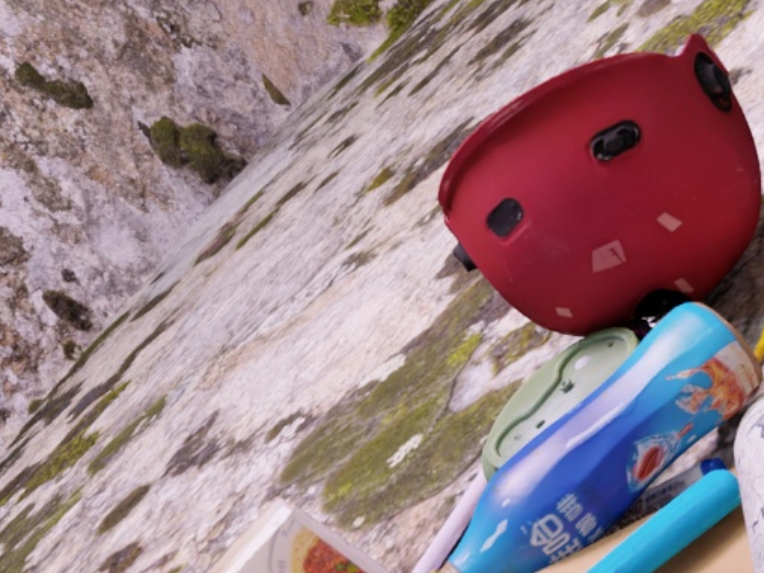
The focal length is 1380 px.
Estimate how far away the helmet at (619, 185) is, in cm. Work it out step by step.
Opposite edges: (454, 253), (756, 146)
Physical size: about 20.3 cm
Size in the image = sqrt((756 - 454)^2 + (253 - 146)^2) = 320 px
Depth = focal length * physical size / size in the image = 1380 * 20.3 / 320 = 87.5 cm
